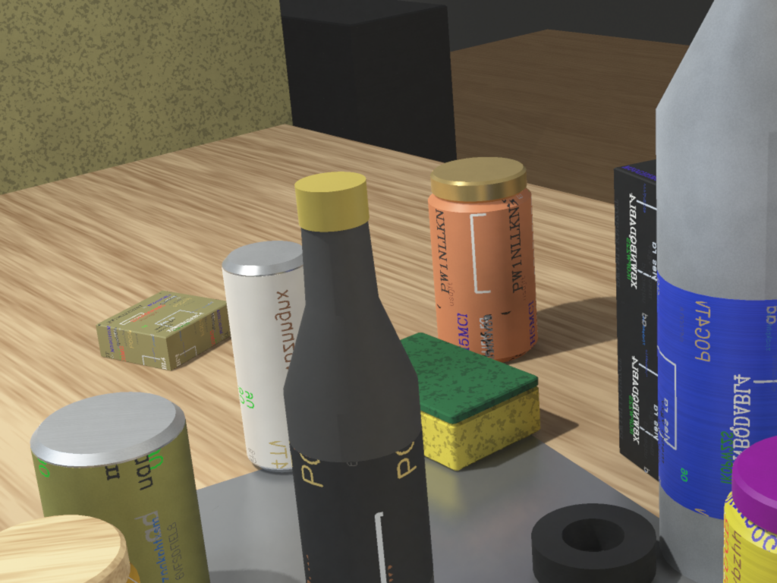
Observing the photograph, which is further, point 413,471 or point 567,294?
point 567,294

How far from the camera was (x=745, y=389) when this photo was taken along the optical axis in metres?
0.602

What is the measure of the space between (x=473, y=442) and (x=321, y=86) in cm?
248.3

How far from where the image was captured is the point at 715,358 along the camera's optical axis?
603 mm

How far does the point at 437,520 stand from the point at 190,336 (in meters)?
0.312

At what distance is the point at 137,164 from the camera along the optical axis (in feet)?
5.042

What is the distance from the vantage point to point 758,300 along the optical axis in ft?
1.920

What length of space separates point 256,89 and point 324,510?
1.126 m

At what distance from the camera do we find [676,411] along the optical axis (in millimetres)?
631

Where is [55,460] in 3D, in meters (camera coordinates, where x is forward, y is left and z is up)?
(0.599, 0.153, -0.078)

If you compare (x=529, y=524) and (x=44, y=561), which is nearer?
(x=44, y=561)

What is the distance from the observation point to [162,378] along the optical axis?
0.945 meters

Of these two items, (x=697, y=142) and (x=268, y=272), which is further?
(x=268, y=272)

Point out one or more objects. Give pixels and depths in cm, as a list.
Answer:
- sponge (470, 401): 78.0 cm
- box (164, 330): 95.9 cm

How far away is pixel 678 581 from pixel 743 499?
0.489 ft

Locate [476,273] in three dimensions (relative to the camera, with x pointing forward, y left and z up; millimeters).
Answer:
(892, -60, 12)

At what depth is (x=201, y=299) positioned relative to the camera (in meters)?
1.014

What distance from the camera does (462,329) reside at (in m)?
0.912
